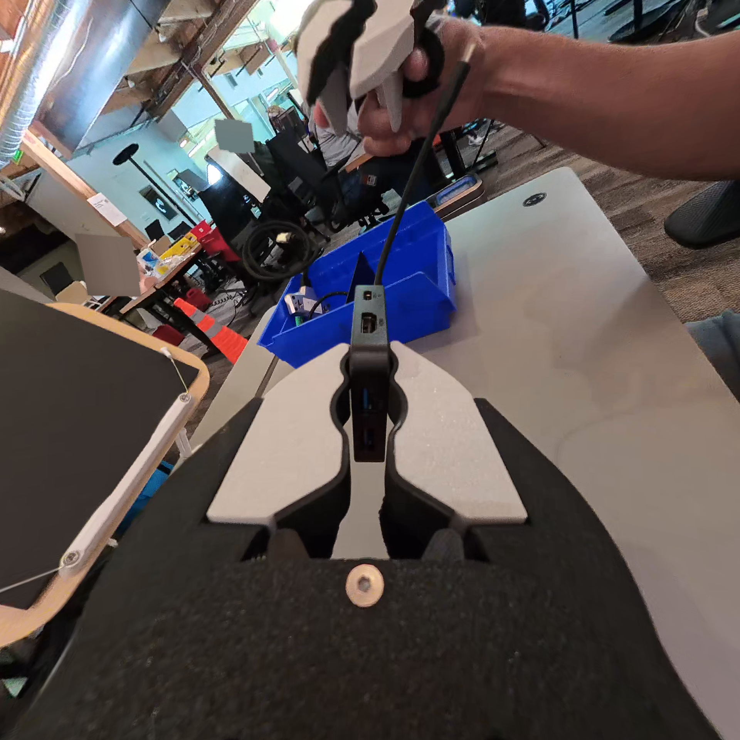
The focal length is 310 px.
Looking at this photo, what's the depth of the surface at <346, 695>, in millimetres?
39 mm
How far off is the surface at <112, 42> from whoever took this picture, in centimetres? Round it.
335 cm
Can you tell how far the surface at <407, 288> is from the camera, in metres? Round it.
0.37 m
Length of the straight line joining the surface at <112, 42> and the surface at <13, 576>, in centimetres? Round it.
541 cm
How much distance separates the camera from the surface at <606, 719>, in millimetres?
37 mm
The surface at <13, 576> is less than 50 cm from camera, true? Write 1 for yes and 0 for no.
1
